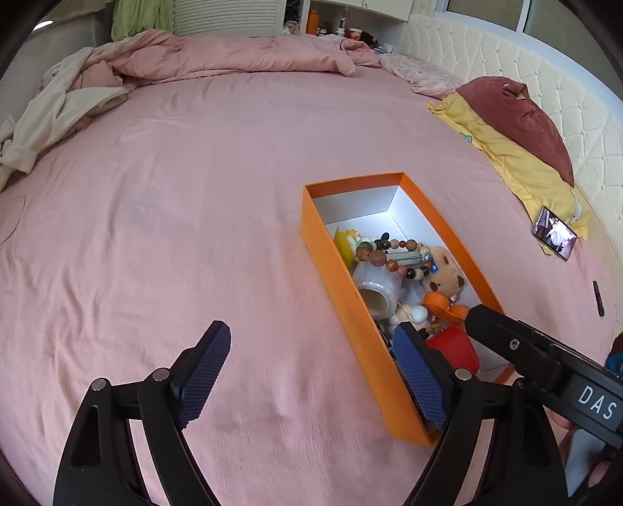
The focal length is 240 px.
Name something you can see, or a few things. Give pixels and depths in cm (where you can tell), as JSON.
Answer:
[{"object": "crumpled pink duvet", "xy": [233, 54]}, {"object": "dark red cushion", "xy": [519, 120]}, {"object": "pink bed sheet", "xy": [174, 234], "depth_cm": 24.0}]

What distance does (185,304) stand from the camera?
19.8 centimetres

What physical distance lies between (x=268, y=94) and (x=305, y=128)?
23.0 cm

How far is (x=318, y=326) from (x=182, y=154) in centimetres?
33.4

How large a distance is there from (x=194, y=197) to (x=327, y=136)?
0.842ft

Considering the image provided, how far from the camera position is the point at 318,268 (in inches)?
9.18

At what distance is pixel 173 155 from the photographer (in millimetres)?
325

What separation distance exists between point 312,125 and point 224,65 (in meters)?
0.551

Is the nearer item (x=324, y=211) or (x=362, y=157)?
(x=324, y=211)

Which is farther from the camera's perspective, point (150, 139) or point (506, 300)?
point (150, 139)

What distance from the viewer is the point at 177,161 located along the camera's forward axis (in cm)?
31.7

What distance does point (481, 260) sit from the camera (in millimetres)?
277

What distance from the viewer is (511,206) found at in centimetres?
38.6

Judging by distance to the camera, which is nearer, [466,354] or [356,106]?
[466,354]

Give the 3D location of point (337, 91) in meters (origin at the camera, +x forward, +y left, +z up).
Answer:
(0.580, -0.075, 0.465)

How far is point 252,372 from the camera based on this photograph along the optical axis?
17.5 cm

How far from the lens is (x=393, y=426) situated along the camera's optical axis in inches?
5.75

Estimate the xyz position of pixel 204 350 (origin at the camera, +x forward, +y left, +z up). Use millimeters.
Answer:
(79, 40, -36)
